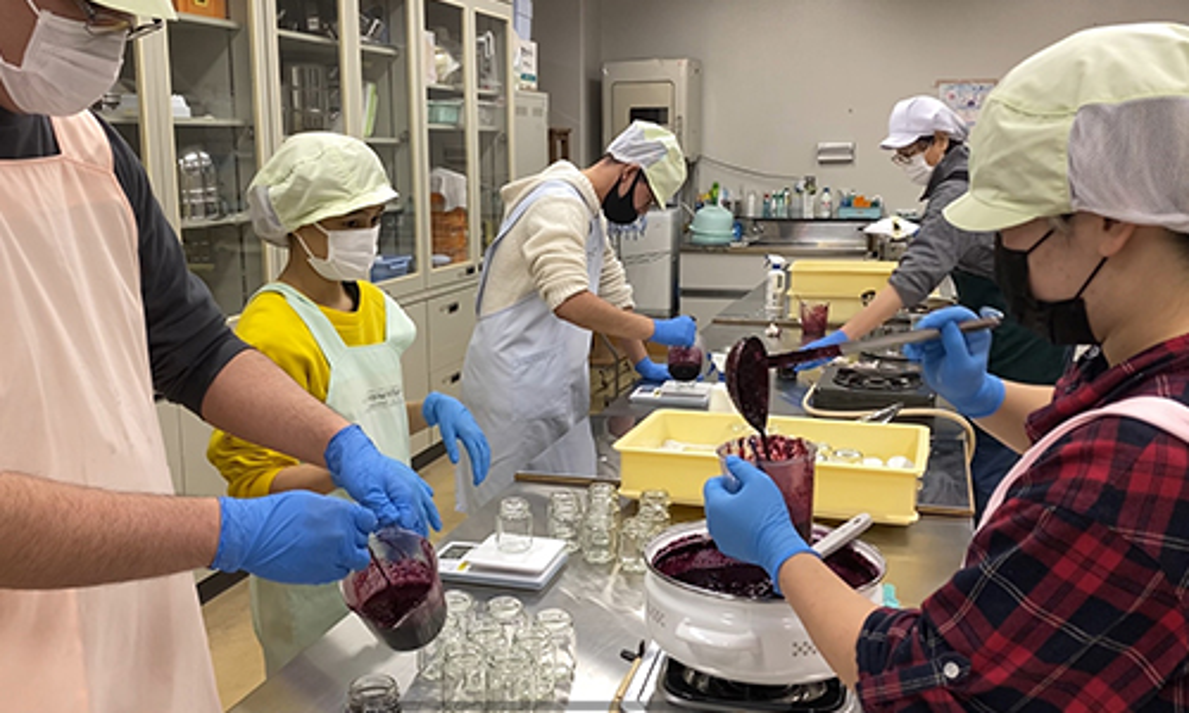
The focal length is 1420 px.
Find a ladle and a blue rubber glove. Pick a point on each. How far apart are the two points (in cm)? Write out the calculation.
Ladle: at (759, 364), depth ≈ 185.3 cm
Blue rubber glove: at (293, 538), depth ≈ 150.9 cm
Difference in the image plane ≈ 56.5 cm
Depth difference = 185.3 - 150.9 = 34.4 cm
Straight-line distance = √(difference in the image plane² + depth difference²) = √(56.5² + 34.4²) = 66.1 cm
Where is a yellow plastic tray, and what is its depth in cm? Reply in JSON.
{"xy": [826, 481], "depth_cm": 199.5}
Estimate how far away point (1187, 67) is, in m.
1.266
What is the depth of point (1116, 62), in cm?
127.5
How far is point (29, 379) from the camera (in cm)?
148.7
